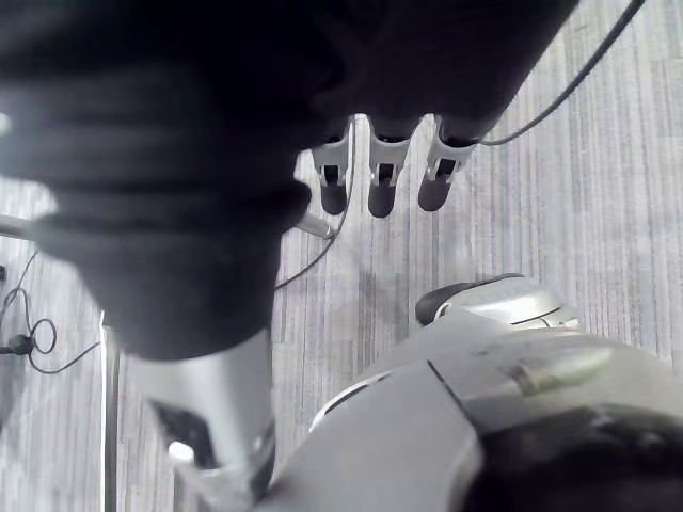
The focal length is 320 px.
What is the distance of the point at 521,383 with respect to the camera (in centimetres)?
11.3

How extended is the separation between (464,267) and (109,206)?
0.598 meters

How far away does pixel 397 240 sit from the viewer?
63.4 cm

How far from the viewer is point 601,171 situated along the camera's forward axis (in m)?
0.505

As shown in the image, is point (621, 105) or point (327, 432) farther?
point (621, 105)

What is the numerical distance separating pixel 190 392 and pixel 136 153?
48 millimetres

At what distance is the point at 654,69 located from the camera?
47.9cm

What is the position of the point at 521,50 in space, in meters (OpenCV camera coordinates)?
(0.036, -0.042, 0.061)

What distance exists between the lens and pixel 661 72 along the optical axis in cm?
47.6

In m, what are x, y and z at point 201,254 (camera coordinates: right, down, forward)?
(-0.023, -0.002, 0.056)

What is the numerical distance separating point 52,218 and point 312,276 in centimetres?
65.2

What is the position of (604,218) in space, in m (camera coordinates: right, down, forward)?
(0.423, -0.078, 0.501)

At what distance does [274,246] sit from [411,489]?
73 mm

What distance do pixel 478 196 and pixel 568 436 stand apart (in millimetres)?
550

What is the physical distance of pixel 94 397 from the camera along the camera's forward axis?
0.883 meters

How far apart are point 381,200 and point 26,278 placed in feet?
4.605

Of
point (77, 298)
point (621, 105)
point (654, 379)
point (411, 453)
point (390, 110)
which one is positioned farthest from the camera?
point (77, 298)

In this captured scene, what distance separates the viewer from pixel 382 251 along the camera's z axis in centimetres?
64.6

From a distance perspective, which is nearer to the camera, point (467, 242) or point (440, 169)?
point (440, 169)

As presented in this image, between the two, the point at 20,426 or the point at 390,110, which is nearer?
the point at 390,110

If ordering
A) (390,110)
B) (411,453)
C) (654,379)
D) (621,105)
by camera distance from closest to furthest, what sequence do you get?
(390,110) → (411,453) → (654,379) → (621,105)

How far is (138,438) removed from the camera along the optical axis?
0.809 meters

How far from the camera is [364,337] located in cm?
64.8
